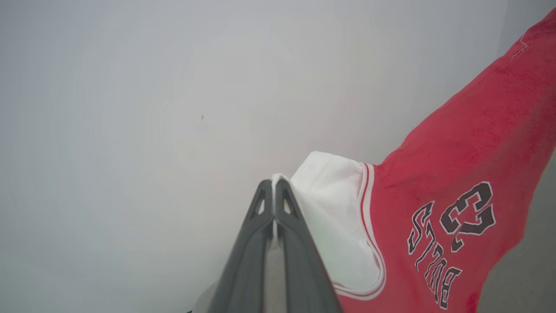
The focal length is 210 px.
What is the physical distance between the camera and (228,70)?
0.37 m

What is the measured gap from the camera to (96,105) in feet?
1.20

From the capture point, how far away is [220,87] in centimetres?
38.7

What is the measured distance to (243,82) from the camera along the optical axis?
0.39 meters

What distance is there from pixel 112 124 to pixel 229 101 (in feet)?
0.72

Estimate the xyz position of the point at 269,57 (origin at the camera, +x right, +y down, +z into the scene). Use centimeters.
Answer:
(-1.4, -16.4, 38.0)

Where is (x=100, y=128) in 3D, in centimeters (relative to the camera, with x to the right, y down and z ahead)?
(-32.9, -4.0, 38.8)

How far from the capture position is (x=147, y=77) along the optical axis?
359mm

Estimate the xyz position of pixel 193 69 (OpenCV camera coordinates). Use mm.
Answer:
(-143, -137, 363)

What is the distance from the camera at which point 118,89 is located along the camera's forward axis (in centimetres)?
36.1

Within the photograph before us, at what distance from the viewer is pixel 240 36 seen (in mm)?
365

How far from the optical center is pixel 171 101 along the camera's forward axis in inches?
15.25

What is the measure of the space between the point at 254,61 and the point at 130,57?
8.17 inches

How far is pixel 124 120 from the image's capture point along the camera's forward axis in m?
0.39

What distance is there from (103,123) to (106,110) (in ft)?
0.10

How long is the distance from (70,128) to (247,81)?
33.7 cm
